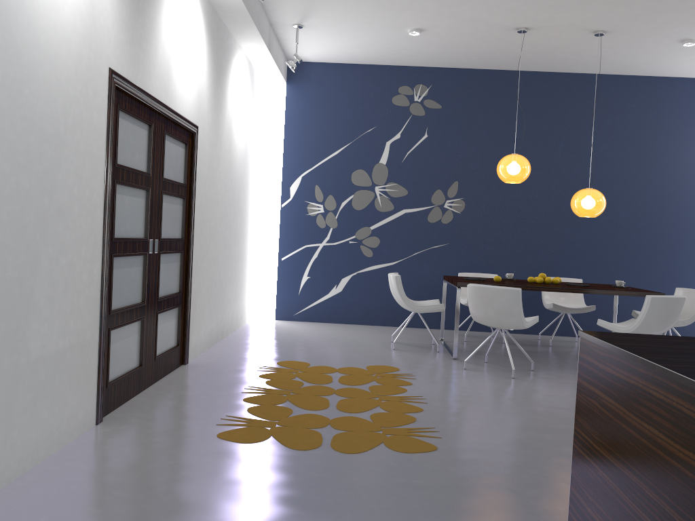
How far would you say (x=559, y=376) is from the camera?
5.52m

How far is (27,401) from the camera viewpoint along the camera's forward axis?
2.77 m

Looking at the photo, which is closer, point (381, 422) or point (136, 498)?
point (136, 498)

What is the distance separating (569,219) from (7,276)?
23.1 feet

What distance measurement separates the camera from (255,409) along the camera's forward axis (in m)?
3.97

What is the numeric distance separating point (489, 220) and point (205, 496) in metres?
6.18

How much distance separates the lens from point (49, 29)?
9.15ft

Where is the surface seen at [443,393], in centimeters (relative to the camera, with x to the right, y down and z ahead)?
(75, 103, 467)

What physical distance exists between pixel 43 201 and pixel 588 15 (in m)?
5.41

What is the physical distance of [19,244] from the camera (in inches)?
104

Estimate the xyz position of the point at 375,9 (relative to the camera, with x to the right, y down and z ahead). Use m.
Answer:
(0.29, -2.55, 6.11)

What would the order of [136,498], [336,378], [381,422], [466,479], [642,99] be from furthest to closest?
[642,99] → [336,378] → [381,422] → [466,479] → [136,498]

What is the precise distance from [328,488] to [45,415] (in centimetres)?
142

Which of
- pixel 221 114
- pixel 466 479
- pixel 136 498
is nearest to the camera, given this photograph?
pixel 136 498

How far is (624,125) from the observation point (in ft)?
26.1

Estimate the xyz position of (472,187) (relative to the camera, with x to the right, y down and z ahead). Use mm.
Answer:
(1665, -975, 8045)

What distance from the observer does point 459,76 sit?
8.00 meters

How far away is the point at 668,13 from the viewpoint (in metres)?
5.83

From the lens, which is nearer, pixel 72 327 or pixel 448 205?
pixel 72 327

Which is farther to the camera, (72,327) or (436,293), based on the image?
(436,293)

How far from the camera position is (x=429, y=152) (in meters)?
8.05

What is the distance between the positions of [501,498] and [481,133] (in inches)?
237

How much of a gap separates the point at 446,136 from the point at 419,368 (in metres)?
3.68
